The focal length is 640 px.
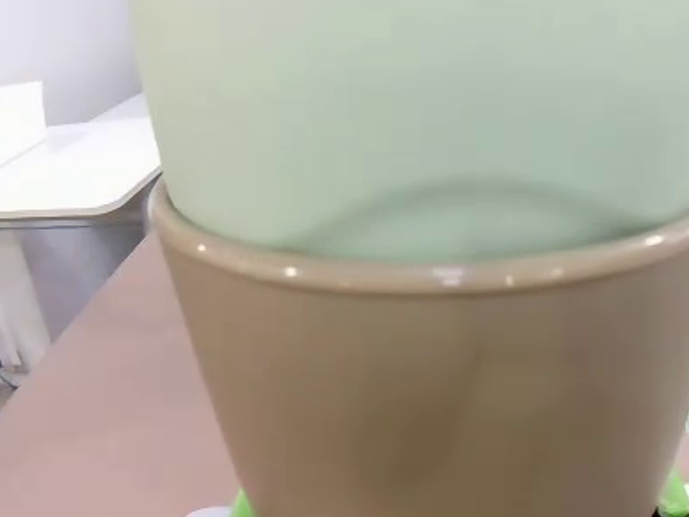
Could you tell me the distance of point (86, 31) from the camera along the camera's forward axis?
7.086ft

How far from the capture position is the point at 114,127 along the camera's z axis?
1565 millimetres

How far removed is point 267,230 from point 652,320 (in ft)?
0.144

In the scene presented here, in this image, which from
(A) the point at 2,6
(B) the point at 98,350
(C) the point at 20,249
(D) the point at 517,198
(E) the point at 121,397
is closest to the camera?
(D) the point at 517,198

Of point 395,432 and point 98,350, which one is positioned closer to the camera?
point 395,432

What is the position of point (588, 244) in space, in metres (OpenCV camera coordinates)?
(0.026, -0.001, 0.064)

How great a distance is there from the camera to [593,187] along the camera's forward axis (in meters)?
0.062

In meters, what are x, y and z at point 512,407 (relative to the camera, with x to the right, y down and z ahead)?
(0.018, 0.017, 0.068)

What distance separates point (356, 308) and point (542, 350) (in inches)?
0.79

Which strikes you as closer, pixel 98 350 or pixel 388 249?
pixel 388 249

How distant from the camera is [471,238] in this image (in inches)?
2.53

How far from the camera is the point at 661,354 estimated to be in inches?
2.76

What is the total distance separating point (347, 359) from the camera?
68mm

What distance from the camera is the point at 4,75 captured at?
1.704 meters

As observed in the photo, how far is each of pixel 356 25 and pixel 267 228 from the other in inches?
0.93

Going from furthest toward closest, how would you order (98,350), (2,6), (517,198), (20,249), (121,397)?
1. (20,249)
2. (2,6)
3. (98,350)
4. (121,397)
5. (517,198)

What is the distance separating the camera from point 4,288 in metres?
1.945

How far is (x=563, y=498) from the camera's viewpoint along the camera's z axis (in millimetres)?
77

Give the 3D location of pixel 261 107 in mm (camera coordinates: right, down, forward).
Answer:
(-8, -15, 62)

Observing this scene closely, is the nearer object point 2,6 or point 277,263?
point 277,263

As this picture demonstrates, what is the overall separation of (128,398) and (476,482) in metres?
0.529
